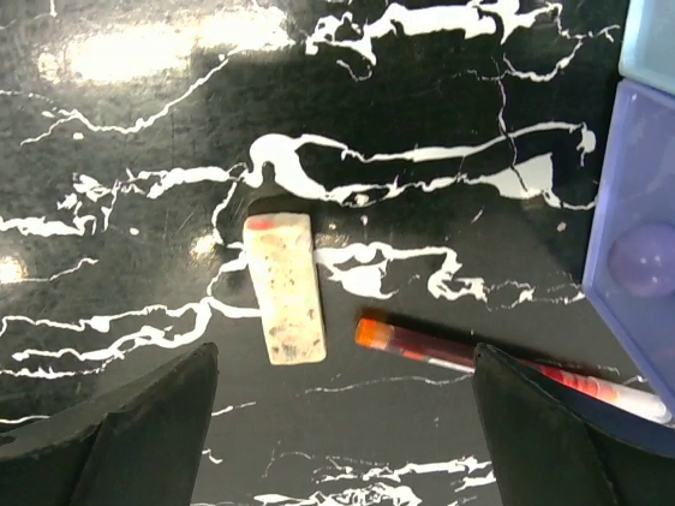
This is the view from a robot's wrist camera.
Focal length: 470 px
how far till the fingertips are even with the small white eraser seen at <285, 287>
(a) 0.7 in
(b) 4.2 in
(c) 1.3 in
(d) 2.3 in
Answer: a
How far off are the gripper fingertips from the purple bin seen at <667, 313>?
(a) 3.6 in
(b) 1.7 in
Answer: a
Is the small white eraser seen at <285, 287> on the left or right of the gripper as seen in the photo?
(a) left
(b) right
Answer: a
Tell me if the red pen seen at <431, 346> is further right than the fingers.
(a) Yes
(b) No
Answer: a
